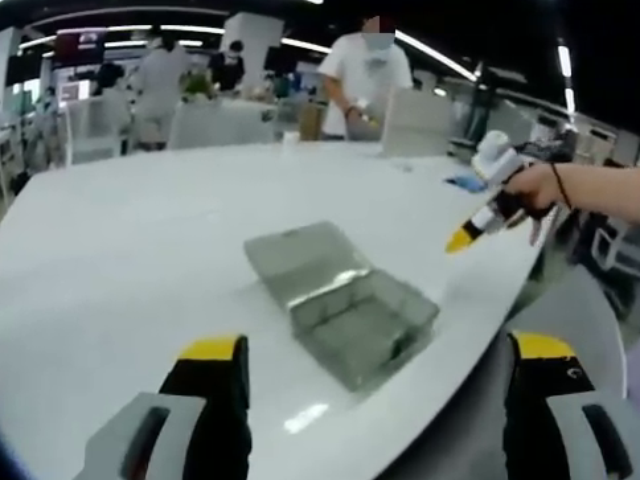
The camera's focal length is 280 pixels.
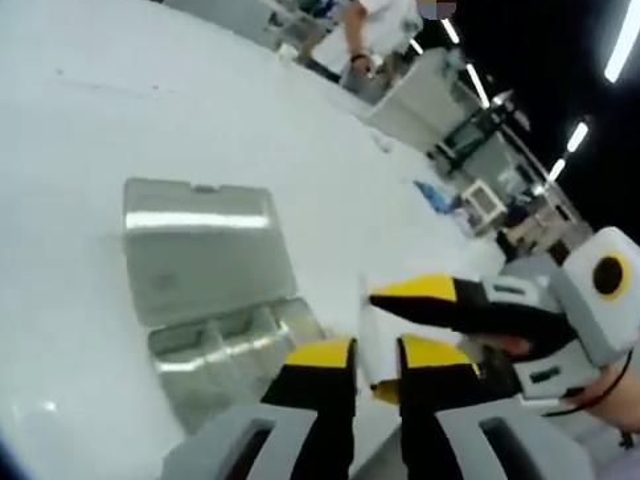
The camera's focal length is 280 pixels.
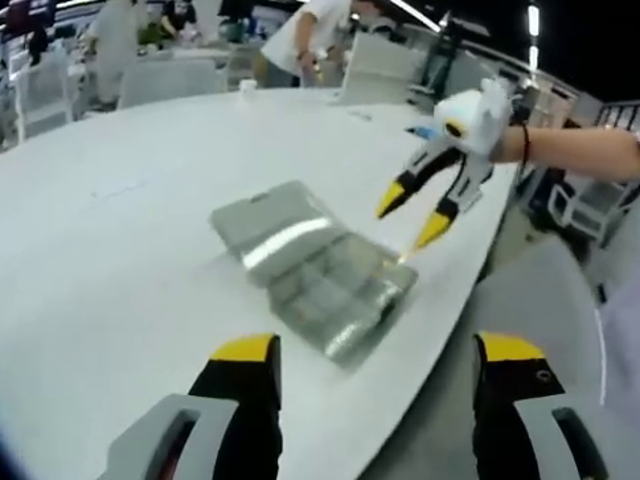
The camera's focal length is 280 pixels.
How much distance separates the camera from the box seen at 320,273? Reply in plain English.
Its depth is about 13.1 inches.
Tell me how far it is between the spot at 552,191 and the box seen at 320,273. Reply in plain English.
That's roughly 102.2 inches.
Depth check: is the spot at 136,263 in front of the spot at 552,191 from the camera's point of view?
Yes.
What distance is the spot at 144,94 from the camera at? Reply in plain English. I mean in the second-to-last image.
The spot at 144,94 sits about 13.9 inches away.
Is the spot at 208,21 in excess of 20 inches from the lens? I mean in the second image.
Yes.
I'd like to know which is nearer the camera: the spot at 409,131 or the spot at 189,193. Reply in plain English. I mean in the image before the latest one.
It's the spot at 189,193.
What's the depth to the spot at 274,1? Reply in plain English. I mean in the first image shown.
About 154.5 inches from the camera.
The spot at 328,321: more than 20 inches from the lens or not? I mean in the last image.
No.
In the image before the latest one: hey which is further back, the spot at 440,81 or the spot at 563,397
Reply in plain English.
The spot at 440,81 is deeper.
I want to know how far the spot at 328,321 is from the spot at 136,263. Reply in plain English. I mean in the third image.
My estimate is 11.0 inches.
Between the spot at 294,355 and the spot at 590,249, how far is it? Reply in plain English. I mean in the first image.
Somewhere around 106.7 inches.
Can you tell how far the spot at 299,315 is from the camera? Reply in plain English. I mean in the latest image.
Roughly 12.4 inches from the viewpoint.
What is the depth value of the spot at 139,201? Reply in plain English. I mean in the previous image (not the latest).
7.8 inches or so.
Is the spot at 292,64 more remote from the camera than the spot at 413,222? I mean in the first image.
Yes.
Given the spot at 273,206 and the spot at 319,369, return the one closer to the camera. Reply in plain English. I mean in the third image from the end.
I'd say the spot at 319,369.
